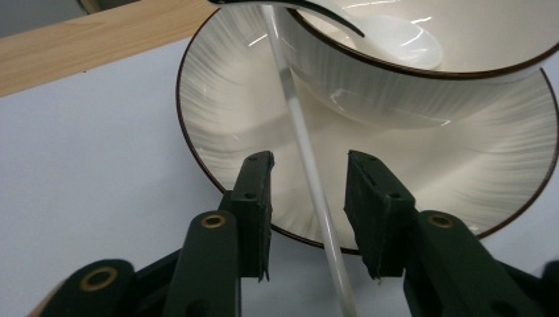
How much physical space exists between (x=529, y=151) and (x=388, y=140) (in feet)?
0.193

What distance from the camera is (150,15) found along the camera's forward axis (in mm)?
242

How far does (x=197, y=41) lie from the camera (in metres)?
0.156

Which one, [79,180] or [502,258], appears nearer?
[502,258]

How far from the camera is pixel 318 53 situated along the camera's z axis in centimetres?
9.9

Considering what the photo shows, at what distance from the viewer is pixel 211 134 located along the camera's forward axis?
14.0 cm

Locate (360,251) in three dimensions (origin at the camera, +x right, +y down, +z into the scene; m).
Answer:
(0.025, 0.029, 0.089)

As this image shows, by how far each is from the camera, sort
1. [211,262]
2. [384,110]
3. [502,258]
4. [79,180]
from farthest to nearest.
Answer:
[79,180]
[502,258]
[384,110]
[211,262]

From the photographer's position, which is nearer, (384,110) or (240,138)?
(384,110)

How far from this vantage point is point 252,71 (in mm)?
168

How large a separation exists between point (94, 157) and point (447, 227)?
168 mm

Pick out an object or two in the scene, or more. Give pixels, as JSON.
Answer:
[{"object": "thin white handle", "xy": [310, 172]}]

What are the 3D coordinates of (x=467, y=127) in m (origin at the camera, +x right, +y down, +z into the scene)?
(0.099, -0.016, 0.150)

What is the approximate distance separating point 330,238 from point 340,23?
0.258 ft

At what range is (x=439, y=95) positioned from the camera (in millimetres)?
93

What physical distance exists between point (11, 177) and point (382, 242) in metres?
0.187

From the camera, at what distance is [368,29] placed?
14.9 centimetres

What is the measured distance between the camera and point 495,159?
0.438 ft
